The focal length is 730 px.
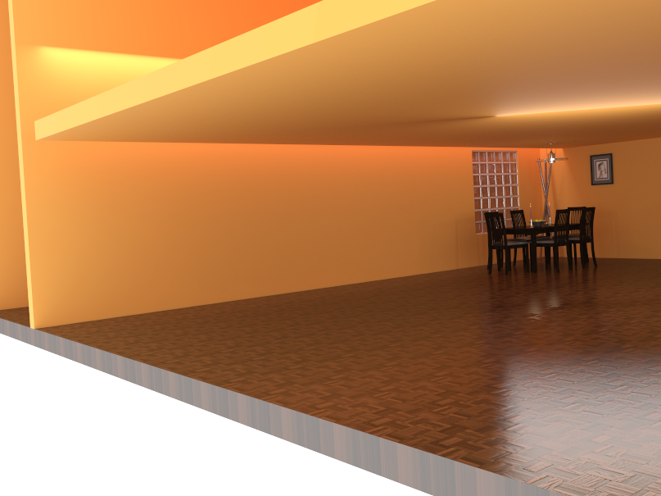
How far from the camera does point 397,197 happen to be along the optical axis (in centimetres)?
974

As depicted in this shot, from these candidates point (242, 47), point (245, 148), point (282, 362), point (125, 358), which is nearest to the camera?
point (242, 47)

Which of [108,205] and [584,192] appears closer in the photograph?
[108,205]

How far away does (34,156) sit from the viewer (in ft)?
22.4

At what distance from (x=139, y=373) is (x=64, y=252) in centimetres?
250

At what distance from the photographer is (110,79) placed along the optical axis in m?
7.28

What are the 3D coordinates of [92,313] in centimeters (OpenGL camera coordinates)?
(-234, -64, -720)

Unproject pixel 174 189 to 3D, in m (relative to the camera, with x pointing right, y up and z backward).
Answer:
(-1.66, 0.62, -7.72)

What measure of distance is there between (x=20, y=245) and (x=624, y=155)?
8.32 meters

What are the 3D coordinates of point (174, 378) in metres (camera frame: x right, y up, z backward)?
(-0.97, -0.81, -4.58)

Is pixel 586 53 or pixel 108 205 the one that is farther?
pixel 108 205

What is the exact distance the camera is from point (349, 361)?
463 centimetres

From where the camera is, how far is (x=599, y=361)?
4230 mm

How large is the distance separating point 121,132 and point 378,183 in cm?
412

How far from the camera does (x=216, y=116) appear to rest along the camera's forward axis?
5458 mm

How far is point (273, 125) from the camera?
6.28 metres

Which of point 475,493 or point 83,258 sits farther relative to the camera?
point 83,258

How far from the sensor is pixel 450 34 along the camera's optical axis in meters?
3.20

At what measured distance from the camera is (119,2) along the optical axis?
733cm

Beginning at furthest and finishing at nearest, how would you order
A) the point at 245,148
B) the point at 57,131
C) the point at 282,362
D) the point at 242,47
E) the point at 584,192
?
the point at 584,192 → the point at 245,148 → the point at 57,131 → the point at 282,362 → the point at 242,47

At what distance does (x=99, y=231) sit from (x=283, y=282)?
7.51ft

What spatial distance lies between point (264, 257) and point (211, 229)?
757mm

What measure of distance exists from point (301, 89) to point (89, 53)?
11.7ft
